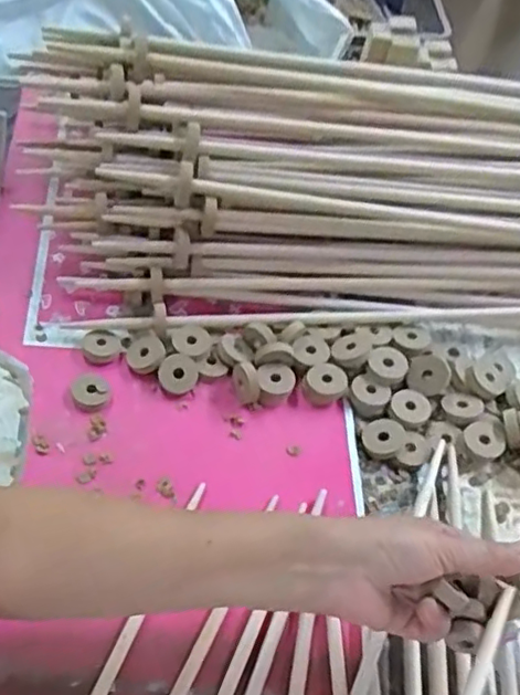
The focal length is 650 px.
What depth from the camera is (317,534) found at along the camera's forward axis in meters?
0.378

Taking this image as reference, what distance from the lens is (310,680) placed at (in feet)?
1.454

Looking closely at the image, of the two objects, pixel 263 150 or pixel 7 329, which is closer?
pixel 7 329

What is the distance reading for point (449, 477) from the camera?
1.901 feet

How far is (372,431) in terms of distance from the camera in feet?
1.924

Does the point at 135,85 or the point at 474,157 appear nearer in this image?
the point at 135,85

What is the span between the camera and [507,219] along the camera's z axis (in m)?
0.705

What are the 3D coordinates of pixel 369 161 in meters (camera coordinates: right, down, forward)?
(0.090, -0.155, 0.674)

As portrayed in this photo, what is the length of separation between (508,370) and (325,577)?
349 mm

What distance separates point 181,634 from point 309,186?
417 millimetres

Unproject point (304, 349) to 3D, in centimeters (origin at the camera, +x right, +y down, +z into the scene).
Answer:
(3.5, 0.9, 61.8)

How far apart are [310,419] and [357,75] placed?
1.056ft

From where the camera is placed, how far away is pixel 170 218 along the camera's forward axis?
610 millimetres

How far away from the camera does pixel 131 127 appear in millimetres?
610

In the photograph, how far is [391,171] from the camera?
2.231 ft

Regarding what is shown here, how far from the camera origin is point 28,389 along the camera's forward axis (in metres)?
0.561

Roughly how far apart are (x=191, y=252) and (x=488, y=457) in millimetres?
313

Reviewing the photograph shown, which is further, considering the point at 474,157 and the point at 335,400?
the point at 474,157

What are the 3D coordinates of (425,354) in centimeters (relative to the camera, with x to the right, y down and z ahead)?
(14.4, 1.6, 64.2)

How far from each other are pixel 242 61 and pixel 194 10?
0.244 meters

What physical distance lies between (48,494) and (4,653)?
157 mm
